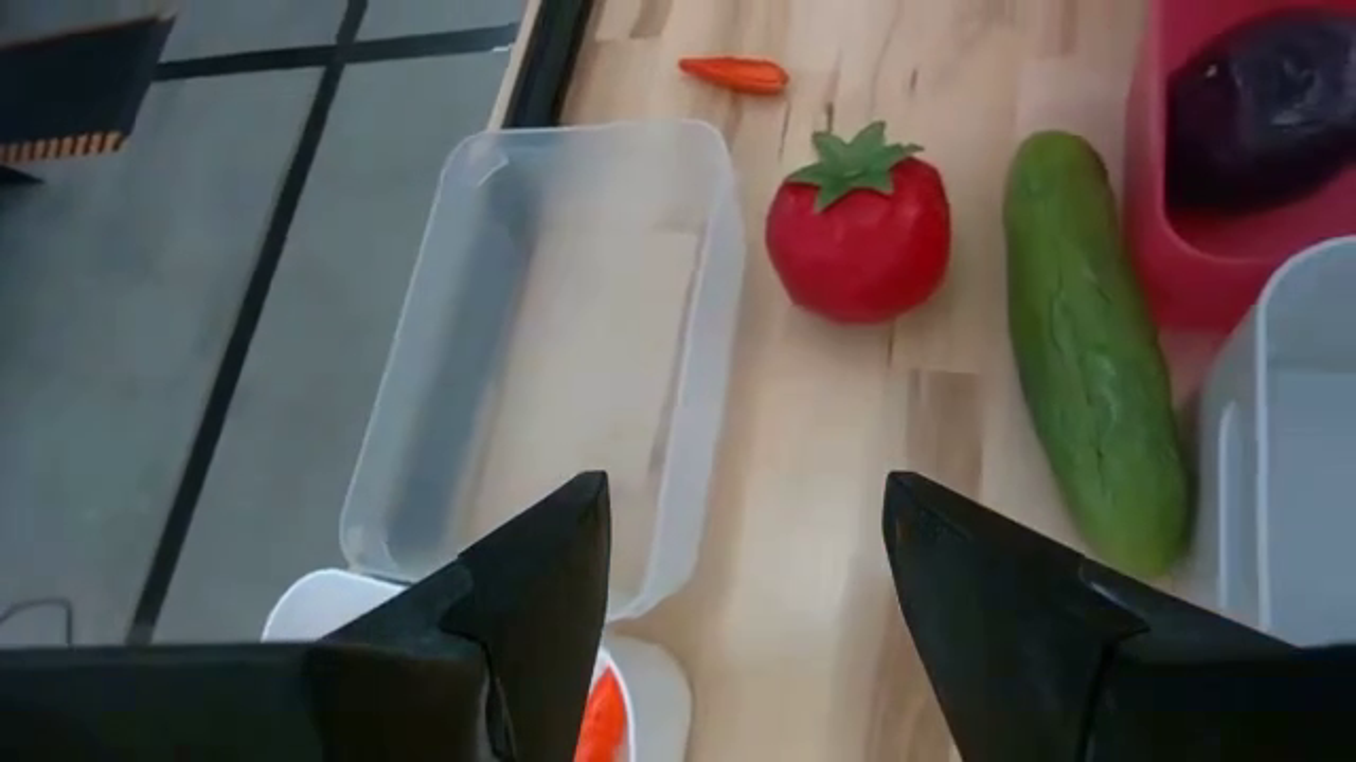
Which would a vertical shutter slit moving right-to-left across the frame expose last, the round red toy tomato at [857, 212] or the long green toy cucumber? the round red toy tomato
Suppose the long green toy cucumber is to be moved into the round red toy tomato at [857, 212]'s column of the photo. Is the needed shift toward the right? no
